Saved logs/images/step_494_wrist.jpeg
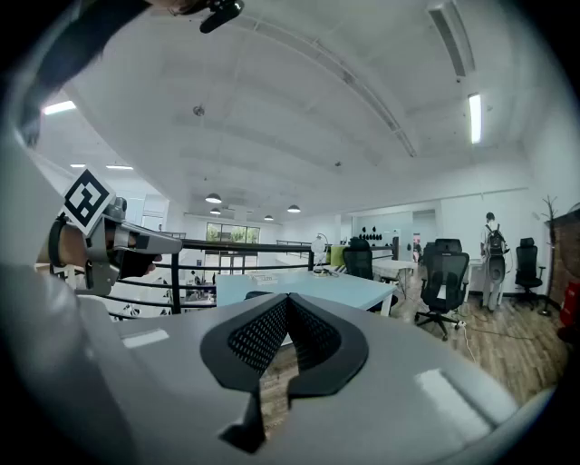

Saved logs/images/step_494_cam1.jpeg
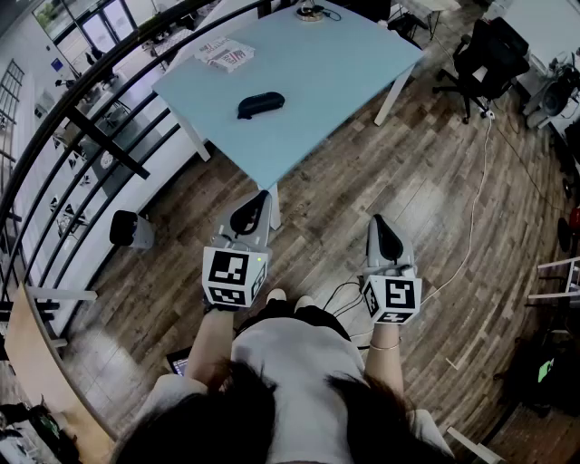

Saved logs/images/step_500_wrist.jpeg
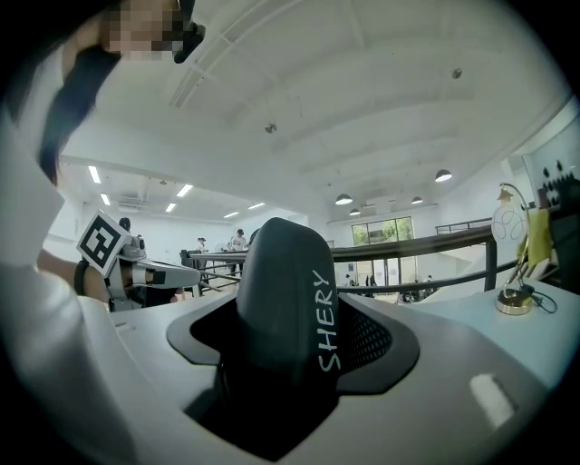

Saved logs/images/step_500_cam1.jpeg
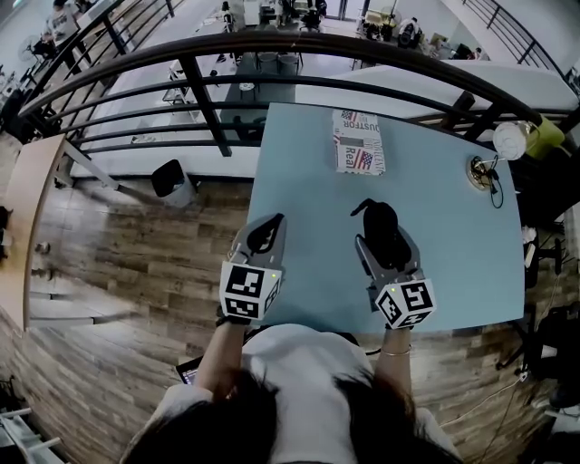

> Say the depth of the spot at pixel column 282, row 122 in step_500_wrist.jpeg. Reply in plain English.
The camera sees the spot at pixel column 282, row 122 in step_500_wrist.jpeg at a depth of 2.55m.
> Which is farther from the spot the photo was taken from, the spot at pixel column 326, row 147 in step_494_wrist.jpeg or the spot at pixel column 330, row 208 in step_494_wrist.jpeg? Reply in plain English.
Between the spot at pixel column 326, row 147 in step_494_wrist.jpeg and the spot at pixel column 330, row 208 in step_494_wrist.jpeg, the one lying at greater depth is the spot at pixel column 330, row 208 in step_494_wrist.jpeg.
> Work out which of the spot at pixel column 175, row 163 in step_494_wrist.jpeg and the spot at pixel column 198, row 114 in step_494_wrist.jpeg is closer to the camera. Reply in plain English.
Out of the spot at pixel column 175, row 163 in step_494_wrist.jpeg and the spot at pixel column 198, row 114 in step_494_wrist.jpeg, closest to the camera is the spot at pixel column 198, row 114 in step_494_wrist.jpeg.
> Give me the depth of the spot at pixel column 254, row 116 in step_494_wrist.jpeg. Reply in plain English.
The range from the camera to the spot at pixel column 254, row 116 in step_494_wrist.jpeg is 2.48m.
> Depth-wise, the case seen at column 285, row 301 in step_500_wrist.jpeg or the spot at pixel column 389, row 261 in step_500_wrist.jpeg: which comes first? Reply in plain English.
Measured from the camera, the closer of the case seen at column 285, row 301 in step_500_wrist.jpeg and the spot at pixel column 389, row 261 in step_500_wrist.jpeg is the case seen at column 285, row 301 in step_500_wrist.jpeg.
